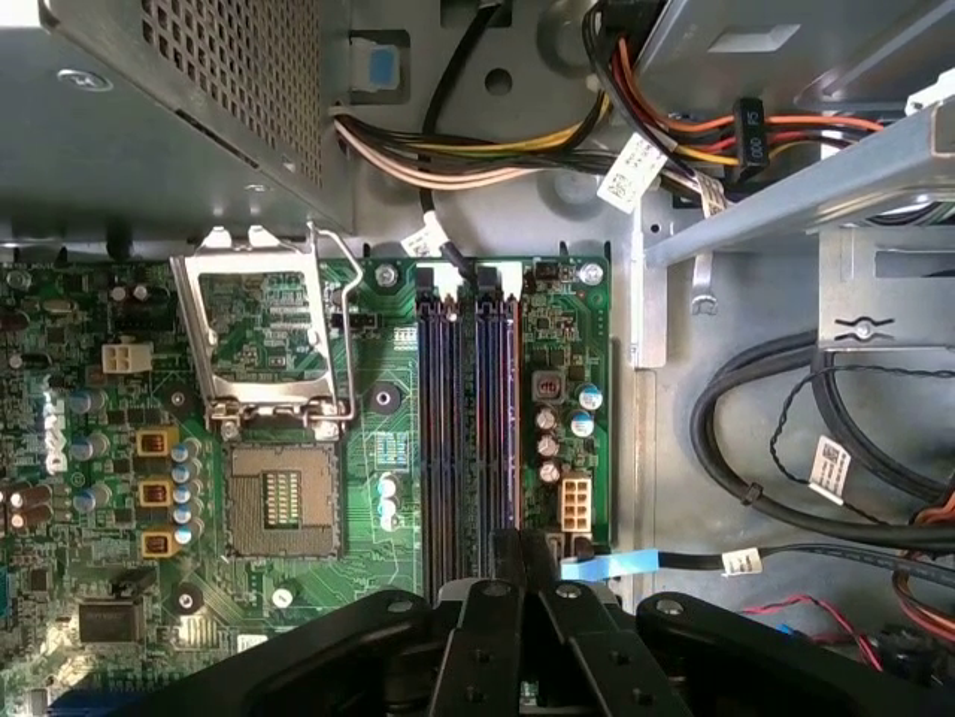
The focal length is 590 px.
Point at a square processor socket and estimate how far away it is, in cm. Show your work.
Pixel: (284, 486)
Edges: (283, 445), (283, 554)
Apparent size = 554 − 445 = 109 px
Actual size ≈ 4.0 cm
Depth = focal length × actual size / apparent size = 590 × 4.0 / 109 = 21.7 cm
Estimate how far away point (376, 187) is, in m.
0.216
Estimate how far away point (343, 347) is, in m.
0.209
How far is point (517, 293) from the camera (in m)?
0.191
